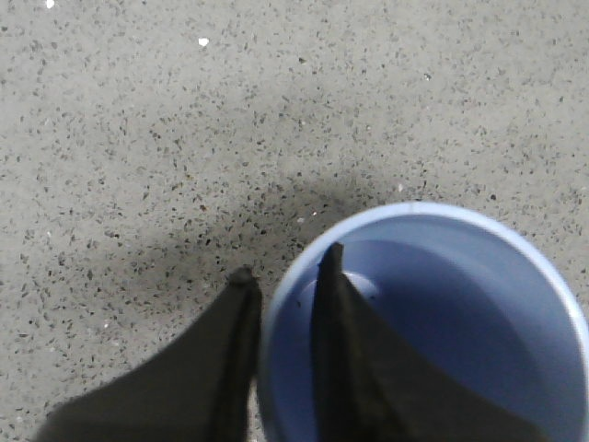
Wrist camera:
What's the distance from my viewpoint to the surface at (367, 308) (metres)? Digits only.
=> 0.098
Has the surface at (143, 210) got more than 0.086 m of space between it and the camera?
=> yes
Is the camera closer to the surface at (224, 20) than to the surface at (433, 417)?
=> no
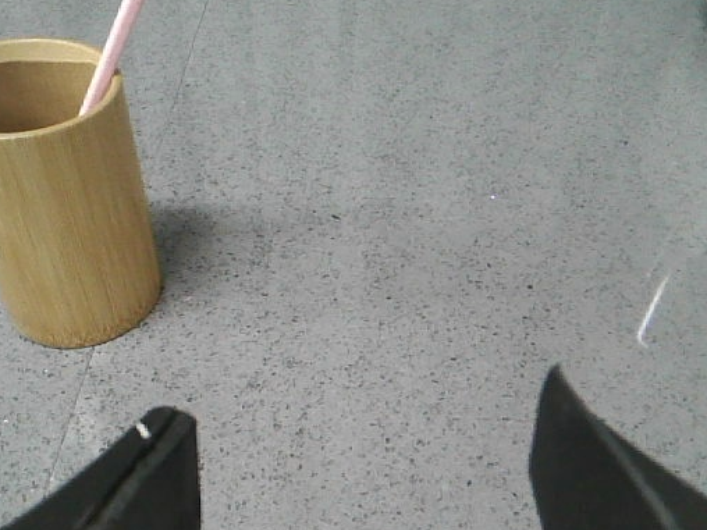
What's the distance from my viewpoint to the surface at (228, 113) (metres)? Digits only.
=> 0.514
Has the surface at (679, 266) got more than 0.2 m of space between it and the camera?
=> yes
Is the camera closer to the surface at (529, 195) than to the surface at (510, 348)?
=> no
